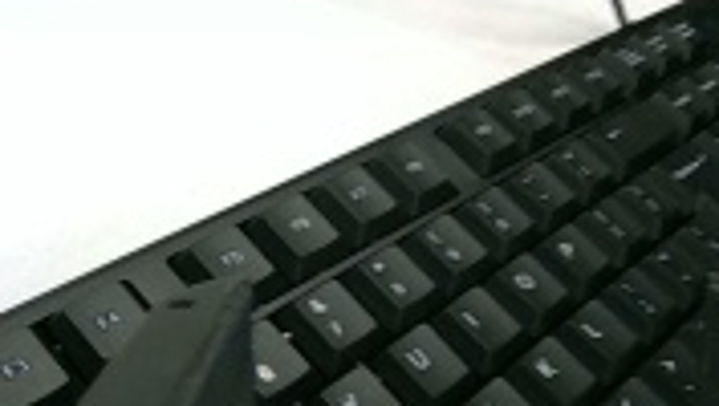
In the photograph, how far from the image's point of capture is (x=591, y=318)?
7.89 inches

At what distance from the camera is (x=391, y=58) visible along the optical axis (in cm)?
28.7

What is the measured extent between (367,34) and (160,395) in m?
0.231

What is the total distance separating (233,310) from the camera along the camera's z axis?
9.4 cm

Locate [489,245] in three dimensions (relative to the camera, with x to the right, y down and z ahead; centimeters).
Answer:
(3.1, 1.0, 21.0)

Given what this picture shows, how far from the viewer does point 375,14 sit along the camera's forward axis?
303mm

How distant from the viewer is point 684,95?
280 mm

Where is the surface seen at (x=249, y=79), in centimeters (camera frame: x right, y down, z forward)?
(-3.1, -3.5, 26.1)

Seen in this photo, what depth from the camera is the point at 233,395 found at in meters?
0.090

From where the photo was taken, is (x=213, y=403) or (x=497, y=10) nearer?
(x=213, y=403)

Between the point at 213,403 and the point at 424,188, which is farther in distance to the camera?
the point at 424,188

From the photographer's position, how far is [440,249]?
7.94 inches

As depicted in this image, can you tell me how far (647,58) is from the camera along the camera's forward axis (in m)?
0.290

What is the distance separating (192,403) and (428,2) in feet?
0.855

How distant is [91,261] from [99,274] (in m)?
0.028

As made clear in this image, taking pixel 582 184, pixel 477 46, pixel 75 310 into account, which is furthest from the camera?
pixel 477 46

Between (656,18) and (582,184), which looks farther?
(656,18)

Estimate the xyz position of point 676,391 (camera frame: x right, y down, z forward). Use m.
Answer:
(0.072, 0.043, 0.193)

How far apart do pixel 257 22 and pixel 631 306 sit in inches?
5.71

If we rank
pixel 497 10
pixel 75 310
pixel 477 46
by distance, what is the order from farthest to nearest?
pixel 497 10 > pixel 477 46 > pixel 75 310

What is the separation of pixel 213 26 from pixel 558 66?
10.6 centimetres

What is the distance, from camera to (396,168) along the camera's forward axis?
0.216m

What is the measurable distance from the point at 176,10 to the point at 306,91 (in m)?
0.047
